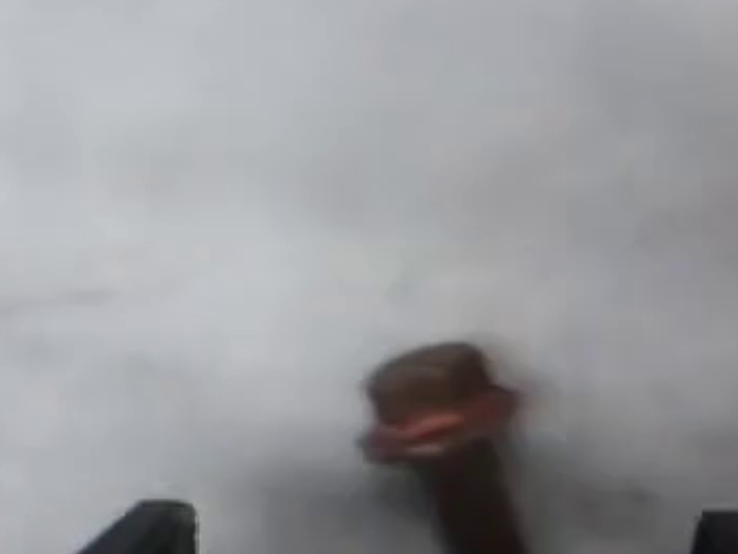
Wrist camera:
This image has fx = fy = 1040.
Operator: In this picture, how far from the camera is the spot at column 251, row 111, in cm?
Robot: 13.8 cm or so.
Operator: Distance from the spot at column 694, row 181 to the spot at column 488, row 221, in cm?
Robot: About 2.7 cm.
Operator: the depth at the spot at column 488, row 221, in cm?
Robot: The depth is 13.6 cm.
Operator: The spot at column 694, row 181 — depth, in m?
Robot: It's 0.135 m away.
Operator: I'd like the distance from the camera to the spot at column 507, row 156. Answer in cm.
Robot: About 13.6 cm from the camera.
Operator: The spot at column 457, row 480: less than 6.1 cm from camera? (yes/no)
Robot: No
